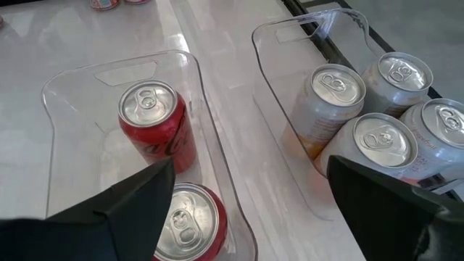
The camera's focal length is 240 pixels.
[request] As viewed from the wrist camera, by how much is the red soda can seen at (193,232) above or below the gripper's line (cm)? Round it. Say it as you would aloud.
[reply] Down: seven centimetres.
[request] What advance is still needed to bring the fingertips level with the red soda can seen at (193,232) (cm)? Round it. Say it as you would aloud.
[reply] Four centimetres.
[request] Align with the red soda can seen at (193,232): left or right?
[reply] Left.
